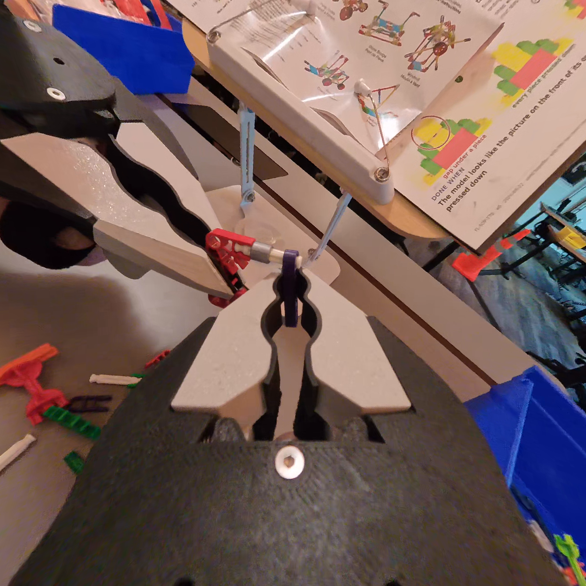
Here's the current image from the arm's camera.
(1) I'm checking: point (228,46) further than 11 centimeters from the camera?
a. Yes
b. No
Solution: a
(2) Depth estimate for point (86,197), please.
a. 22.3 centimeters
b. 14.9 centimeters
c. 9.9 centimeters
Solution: c
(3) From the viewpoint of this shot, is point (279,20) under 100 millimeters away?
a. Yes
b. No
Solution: b
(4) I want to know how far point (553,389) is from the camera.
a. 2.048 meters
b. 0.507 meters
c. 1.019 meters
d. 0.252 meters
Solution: d
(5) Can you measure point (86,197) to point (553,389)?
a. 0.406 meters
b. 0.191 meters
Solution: a
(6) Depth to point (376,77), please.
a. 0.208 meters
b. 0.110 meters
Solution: a
